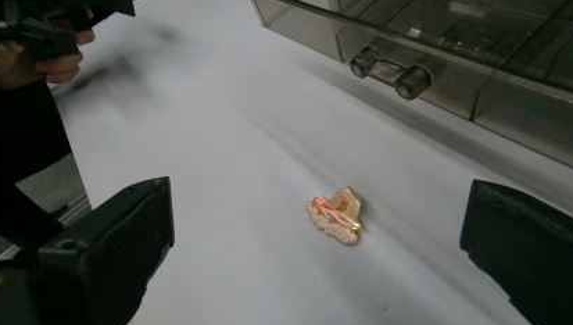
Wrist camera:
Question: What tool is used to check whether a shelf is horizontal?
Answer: A spirit level

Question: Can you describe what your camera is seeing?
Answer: A small shiny gold-coloured item lies on a white surface between two dark gripper jaws, with a smoky transparent plastic case behind it and a hand holding a black device at the upper left.

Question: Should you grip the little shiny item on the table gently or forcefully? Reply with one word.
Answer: Gently

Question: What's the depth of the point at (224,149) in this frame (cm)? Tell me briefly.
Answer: In this image, the depth of the point at (224,149) is roughly 25.5 cm.

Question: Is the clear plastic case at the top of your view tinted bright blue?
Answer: No, the see-through plastic case is tinted a smoky grey-brown.

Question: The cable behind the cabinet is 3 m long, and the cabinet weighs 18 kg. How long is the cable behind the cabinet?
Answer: 3 m

